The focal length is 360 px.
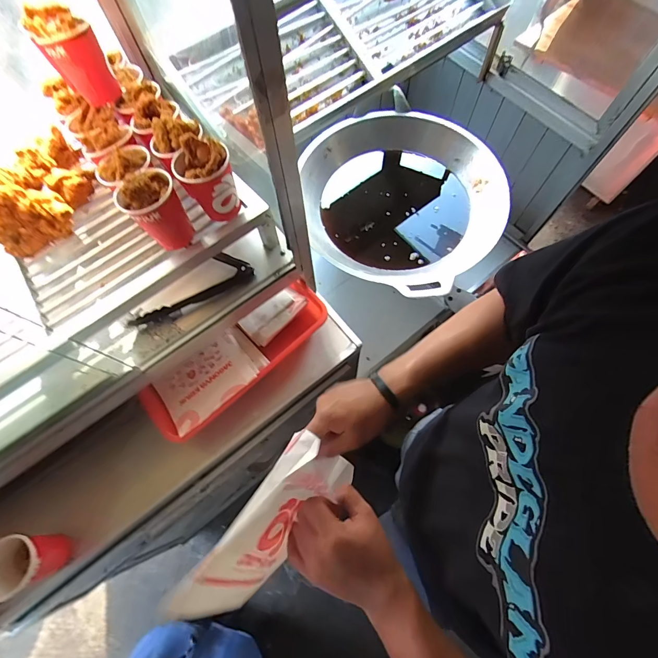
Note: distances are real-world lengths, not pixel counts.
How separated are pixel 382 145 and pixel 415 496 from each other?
0.99 m

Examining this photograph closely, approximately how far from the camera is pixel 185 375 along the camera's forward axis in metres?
0.66

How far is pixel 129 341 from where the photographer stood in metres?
0.58

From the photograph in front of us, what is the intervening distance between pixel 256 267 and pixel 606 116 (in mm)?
837

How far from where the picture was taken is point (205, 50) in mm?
588

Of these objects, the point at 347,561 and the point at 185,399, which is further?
the point at 185,399

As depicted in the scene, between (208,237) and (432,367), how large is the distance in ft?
1.32

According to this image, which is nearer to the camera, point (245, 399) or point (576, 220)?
point (245, 399)

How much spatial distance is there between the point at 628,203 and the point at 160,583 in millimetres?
2582

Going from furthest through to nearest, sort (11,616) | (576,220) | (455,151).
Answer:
(576,220) > (455,151) > (11,616)

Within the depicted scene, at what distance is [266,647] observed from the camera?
1.18m

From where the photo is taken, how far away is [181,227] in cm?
51.5

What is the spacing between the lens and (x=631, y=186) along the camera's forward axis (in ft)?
5.45

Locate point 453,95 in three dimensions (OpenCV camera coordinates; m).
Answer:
(0.366, -0.684, 1.040)

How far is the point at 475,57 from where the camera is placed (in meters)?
0.91

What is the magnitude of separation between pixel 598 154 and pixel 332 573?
106.6 cm

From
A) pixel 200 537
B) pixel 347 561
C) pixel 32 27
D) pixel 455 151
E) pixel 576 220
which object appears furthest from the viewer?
pixel 576 220

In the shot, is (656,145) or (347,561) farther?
(656,145)

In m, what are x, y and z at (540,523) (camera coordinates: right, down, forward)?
(0.149, 0.137, 0.250)

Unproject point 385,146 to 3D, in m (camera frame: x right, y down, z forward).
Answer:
(0.173, -0.564, 1.097)

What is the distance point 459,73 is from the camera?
94.8 cm

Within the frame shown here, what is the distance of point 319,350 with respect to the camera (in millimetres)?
695

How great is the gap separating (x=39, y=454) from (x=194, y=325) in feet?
1.03
